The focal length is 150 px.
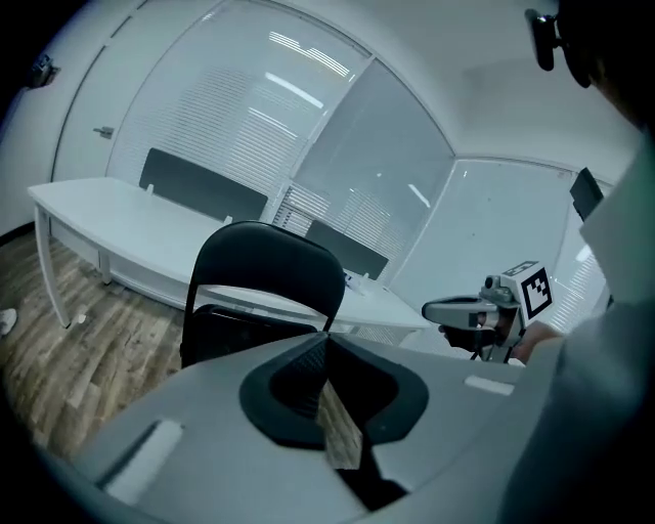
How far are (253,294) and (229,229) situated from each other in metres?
0.20

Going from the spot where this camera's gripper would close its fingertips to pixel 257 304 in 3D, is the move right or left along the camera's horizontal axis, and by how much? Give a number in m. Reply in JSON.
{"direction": "left", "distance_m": 0.206}

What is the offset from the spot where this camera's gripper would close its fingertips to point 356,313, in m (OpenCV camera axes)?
(0.130, 0.180, 0.531)

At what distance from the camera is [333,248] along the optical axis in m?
1.08

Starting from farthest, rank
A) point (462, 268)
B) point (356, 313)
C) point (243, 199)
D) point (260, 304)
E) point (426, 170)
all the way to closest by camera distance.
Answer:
point (426, 170)
point (462, 268)
point (243, 199)
point (356, 313)
point (260, 304)

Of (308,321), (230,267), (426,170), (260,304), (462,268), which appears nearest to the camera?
(230,267)

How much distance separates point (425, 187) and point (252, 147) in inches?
56.45

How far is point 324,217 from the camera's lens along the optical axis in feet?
3.30

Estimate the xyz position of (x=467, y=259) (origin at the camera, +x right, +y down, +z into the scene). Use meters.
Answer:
(1.098, -0.006, 0.937)

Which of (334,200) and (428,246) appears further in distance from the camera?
(428,246)

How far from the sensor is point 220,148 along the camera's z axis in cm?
63.6

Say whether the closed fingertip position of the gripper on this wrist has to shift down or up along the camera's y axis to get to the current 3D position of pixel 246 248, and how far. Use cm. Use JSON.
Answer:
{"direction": "up", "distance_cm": 8.3}

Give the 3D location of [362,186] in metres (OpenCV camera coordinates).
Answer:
(0.268, -0.521, 1.009)

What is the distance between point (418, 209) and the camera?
127.6 cm

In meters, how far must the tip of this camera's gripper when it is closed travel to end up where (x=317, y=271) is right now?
0.33

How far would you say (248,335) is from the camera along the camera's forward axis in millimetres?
392

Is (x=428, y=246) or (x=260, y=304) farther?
(x=428, y=246)

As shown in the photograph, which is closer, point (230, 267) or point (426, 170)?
point (230, 267)

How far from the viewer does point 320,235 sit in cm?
101.5

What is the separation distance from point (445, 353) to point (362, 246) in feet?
3.36

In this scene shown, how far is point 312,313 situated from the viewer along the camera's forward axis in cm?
50.8

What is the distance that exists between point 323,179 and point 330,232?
1.147 ft

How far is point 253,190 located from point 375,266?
42.48 inches

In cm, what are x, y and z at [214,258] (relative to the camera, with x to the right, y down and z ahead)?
(-26.8, -0.5, 32.6)

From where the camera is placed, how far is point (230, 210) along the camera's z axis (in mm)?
765

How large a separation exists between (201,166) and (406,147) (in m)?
1.43

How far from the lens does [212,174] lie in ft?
2.14
